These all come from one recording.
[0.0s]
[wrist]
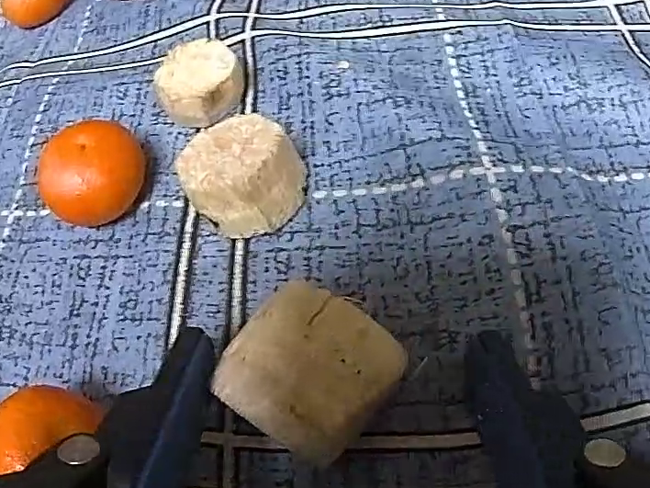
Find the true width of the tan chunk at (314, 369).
3.1 cm
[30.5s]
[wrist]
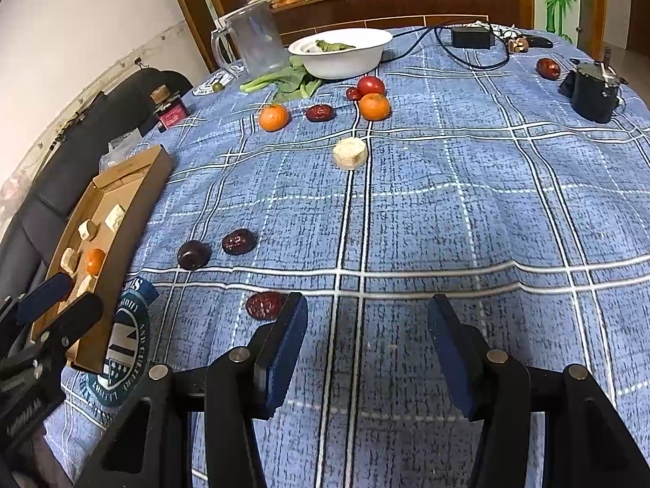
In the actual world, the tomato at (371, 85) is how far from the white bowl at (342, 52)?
6.2 cm
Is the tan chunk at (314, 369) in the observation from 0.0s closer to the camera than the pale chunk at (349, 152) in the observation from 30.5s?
Yep
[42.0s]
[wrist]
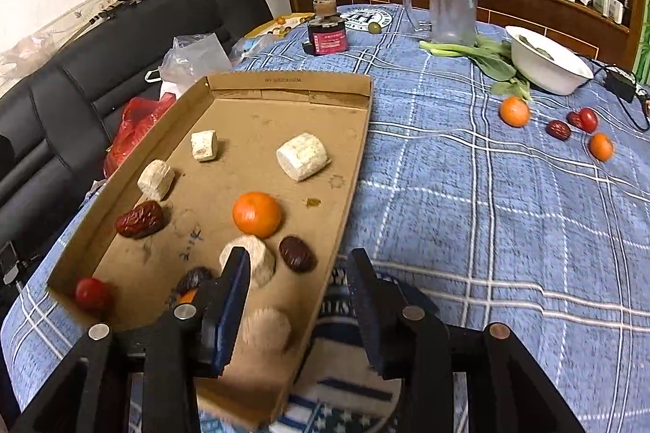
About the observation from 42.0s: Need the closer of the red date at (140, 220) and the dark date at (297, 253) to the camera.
The dark date
